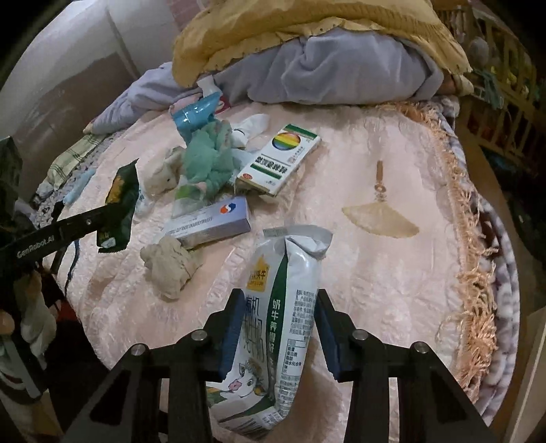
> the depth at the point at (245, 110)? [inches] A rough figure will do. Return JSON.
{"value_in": 15}
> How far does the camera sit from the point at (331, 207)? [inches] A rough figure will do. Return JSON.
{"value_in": 8}
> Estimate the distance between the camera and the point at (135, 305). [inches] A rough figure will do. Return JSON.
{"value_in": 8}
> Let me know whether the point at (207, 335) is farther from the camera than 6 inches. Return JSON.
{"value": false}
